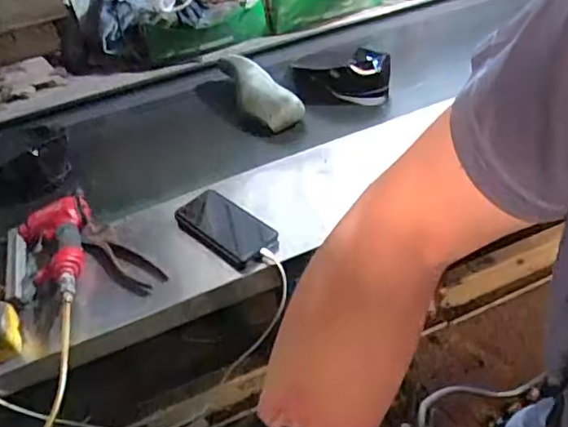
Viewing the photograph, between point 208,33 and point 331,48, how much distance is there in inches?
12.43

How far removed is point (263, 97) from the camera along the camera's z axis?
4.071ft

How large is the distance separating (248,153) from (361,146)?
0.280 metres

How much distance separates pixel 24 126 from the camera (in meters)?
1.282

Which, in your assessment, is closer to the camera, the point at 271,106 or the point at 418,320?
the point at 418,320

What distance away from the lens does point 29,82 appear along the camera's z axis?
4.562 ft

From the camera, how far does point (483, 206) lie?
370 mm

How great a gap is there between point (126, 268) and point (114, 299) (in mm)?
63

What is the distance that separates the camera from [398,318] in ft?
1.219

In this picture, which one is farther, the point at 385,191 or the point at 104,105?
the point at 104,105

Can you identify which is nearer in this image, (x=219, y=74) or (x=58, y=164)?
(x=58, y=164)

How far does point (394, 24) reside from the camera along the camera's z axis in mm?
1508

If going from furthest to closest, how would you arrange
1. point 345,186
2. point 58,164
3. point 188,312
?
point 58,164 → point 345,186 → point 188,312

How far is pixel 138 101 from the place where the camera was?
1367 millimetres

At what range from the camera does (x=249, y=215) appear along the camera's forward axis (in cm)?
97.2

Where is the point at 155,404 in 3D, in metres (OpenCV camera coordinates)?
(-0.296, 0.436, 1.381)

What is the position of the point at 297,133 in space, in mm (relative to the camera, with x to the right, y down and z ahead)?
(30, -174, 1242)

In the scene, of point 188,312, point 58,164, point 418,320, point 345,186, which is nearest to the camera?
point 418,320

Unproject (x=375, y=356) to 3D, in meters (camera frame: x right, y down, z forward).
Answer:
(0.057, 0.087, 0.364)

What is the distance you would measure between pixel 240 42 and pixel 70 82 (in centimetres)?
43.6

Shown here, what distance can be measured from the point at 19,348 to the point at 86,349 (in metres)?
0.087

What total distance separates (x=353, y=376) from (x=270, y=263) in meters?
0.549

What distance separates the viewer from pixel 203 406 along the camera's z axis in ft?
4.679
